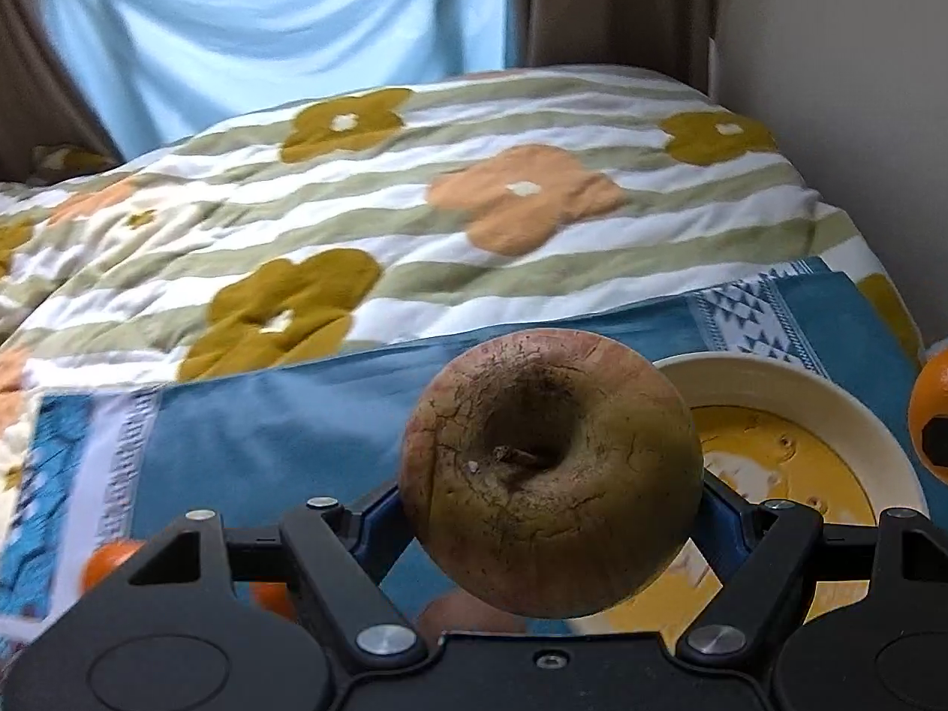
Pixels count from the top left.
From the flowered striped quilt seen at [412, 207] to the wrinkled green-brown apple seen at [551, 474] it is 77 cm.
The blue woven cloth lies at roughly 32 cm from the camera.
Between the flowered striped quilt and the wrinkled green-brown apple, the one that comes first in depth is the wrinkled green-brown apple.
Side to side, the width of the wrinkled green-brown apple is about 6 cm.
